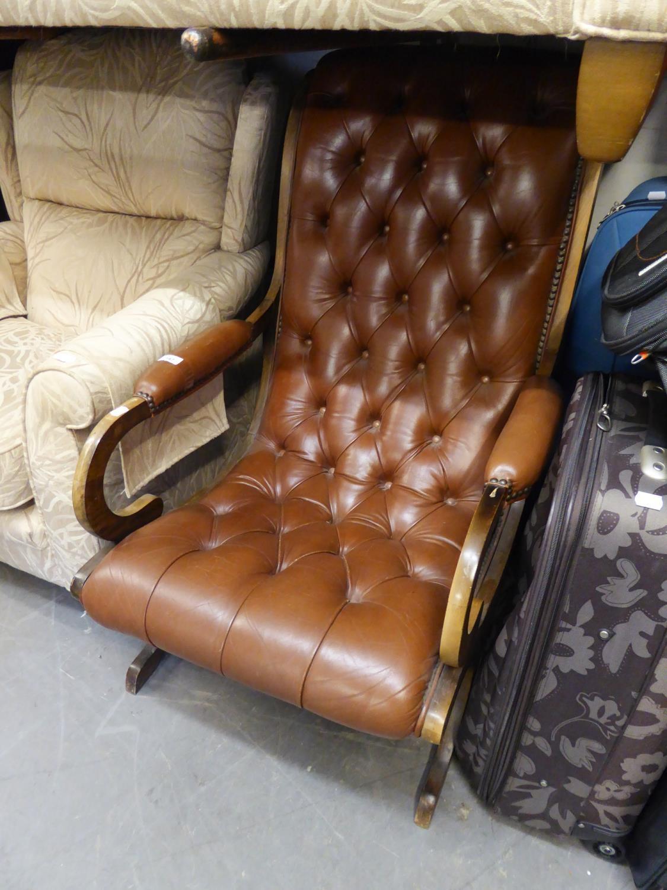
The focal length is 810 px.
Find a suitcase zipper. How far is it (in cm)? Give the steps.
Pixel: (547, 578)
Edge pixels: (490, 802), (604, 378)
Apparent size = √((604 − 490)² + (802 − 378)²) = 439 px
Actual size ≈ 57.0 cm
Depth = focal length × actual size / apparent size = 810 × 57.0 / 439 = 105.2 cm
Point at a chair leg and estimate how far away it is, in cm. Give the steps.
Pixel: (441, 754)
Edge pixels: (420, 827), (468, 670)
Apparent size = √((468 − 420)² + (827 − 670)²) = 164 px
Actual size ≈ 25.0 cm
Depth = focal length × actual size / apparent size = 810 × 25.0 / 164 = 123.5 cm
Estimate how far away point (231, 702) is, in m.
1.38
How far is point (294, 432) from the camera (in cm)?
144.6
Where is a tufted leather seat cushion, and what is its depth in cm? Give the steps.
Pixel: (372, 389)
Edge pixels: (259, 688), (489, 58)
Apparent size = √((489 − 259)² + (688 − 58)²) = 671 px
Actual size ≈ 107.7 cm
Depth = focal length × actual size / apparent size = 810 × 107.7 / 671 = 130.0 cm
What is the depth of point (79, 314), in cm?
163.3
